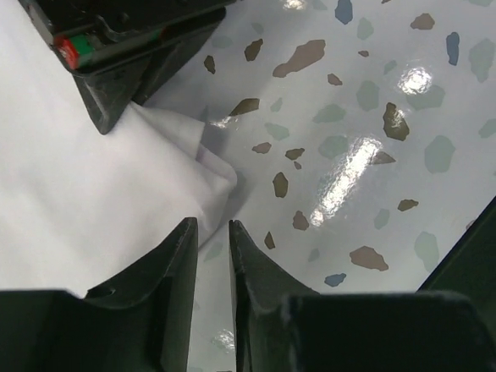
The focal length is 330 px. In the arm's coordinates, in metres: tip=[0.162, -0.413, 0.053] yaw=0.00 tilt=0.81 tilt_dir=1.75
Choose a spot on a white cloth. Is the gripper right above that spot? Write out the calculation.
White cloth: pixel (62, 203)
Where the gripper would land: (224, 214)
Error right in the image: about -0.092 m
Error up in the image: about 0.005 m
Image right, in the arm's axes = (cos(yaw), sin(yaw)) = (cos(0.00), sin(0.00)) = (1.000, 0.000)
Image up, in the arm's axes = (-sin(yaw), cos(yaw)) = (0.000, 1.000)
Move = error right * image right + error up * image up = -0.092 * (1.000, 0.000) + 0.005 * (0.000, 1.000) = (-0.092, 0.005) m
Goal = tip + move = (0.162, -0.413) + (-0.092, 0.005) = (0.070, -0.408) m
Distance to move = sqrt((-0.092)^2 + 0.005^2) = 0.092 m
Lined up (within 0.02 m)? 0.092 >= 0.02, so no
